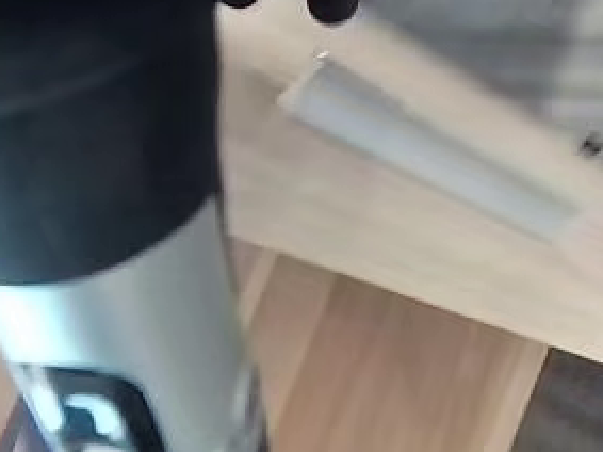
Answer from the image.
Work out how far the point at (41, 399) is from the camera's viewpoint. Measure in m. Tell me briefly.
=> The depth of the point at (41, 399) is 0.064 m.
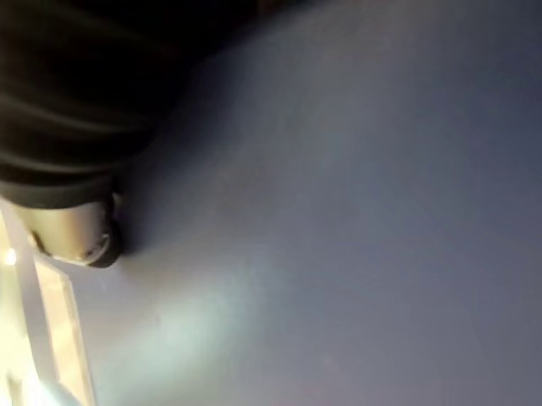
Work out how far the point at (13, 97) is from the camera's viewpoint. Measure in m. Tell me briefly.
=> The depth of the point at (13, 97) is 0.101 m.
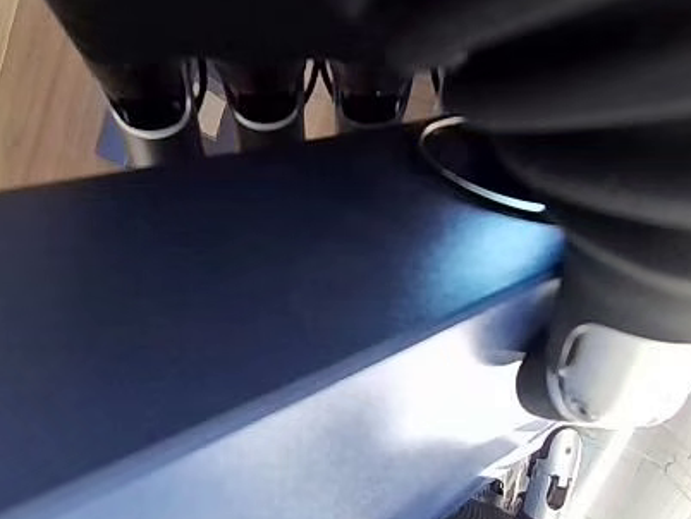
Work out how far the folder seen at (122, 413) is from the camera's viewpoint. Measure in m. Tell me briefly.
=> The depth of the folder seen at (122, 413) is 0.050 m.
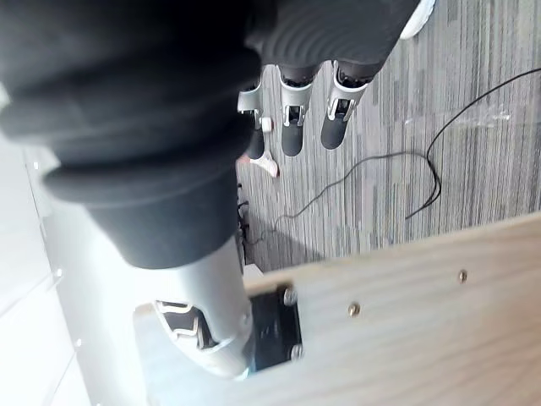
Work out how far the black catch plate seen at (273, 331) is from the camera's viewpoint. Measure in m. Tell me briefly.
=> The depth of the black catch plate seen at (273, 331) is 0.138 m.
